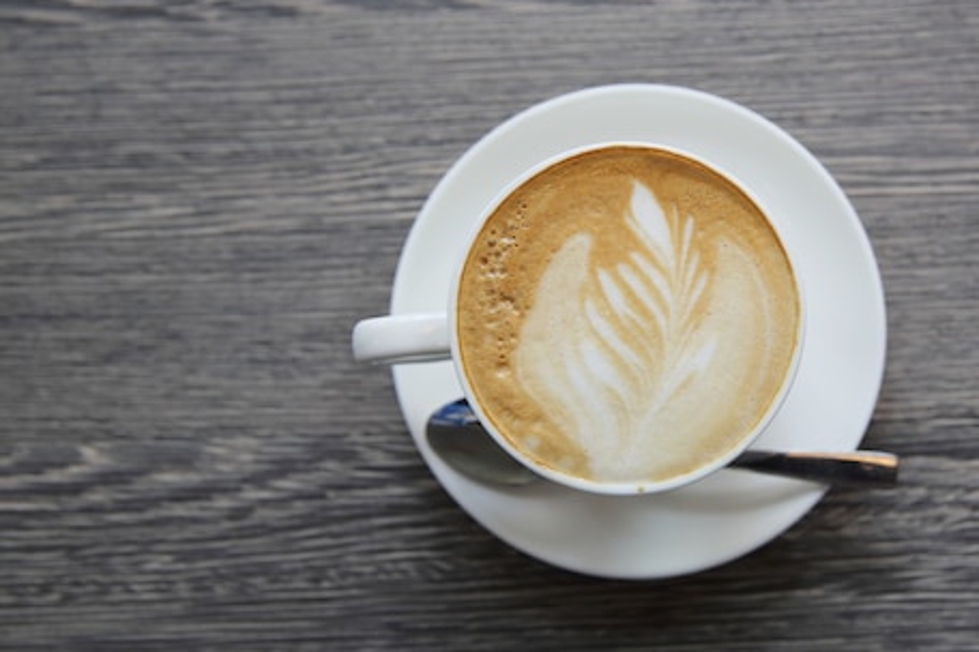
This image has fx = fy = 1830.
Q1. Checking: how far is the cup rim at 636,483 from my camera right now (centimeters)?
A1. 51.6 centimeters

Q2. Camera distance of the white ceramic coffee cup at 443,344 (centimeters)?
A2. 51.6 centimeters

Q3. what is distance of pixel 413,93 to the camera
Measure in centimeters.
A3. 60.8 centimeters

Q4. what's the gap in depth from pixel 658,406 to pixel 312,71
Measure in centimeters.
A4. 9.2 centimeters

